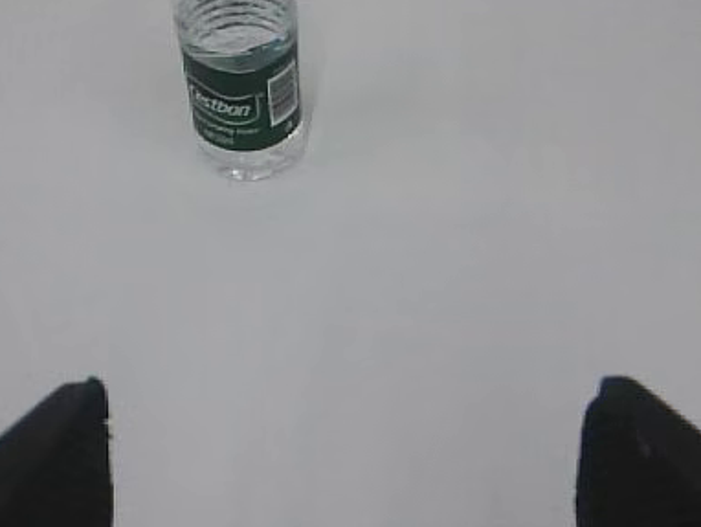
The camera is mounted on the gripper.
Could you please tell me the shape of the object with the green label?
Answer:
It is roughly cylindrical.
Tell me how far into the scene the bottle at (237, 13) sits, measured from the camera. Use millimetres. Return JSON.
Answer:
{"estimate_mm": 401}
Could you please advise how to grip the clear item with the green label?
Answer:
Gently, by its sides, keeping it upright.
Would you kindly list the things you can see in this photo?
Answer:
I can see a clear plastic bottle with a green label, a plain pale surface and two dark gripper fingers.
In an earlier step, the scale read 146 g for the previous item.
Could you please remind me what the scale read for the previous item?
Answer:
The scale read 146 g for the previous item.
